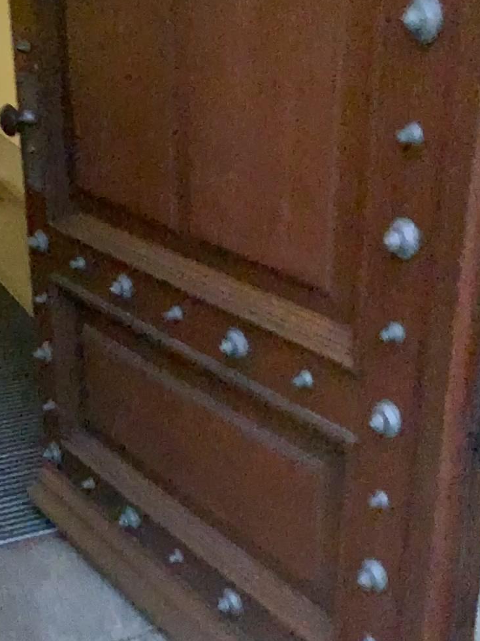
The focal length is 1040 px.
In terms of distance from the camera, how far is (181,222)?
2051 millimetres

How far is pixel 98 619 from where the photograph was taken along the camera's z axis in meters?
2.40

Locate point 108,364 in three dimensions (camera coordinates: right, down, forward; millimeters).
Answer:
(-310, 105, 2448)

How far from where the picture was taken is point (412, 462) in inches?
64.4

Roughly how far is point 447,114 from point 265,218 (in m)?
0.47

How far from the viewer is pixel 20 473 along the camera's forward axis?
9.90ft

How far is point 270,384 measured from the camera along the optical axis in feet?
6.23

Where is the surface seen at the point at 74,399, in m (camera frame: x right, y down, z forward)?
(-0.42, 0.20, 2.62)

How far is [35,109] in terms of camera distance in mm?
2353

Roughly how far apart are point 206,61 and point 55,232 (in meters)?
0.74

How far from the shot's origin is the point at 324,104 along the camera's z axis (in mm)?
1636

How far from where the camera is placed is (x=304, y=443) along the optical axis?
6.15 ft

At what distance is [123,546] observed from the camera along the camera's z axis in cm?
249

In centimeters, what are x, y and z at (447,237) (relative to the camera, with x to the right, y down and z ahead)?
(29, -11, 145)
